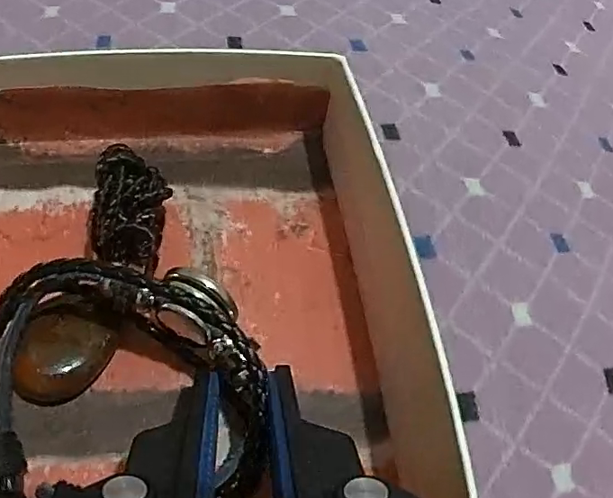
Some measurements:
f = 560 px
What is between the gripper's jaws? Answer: A dark braided cord is between the gripper's jaws.
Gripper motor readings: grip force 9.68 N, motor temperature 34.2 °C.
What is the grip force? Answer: The grip force is 9.68 N.
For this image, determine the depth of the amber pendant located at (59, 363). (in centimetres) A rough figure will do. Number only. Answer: 12
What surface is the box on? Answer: It is on a light purple surface patterned with small white, blue and dark diamonds.
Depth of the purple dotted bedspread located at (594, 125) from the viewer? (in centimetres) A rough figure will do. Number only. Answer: 22
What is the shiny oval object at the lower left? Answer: A brownish, amber-coloured stone or pendant.
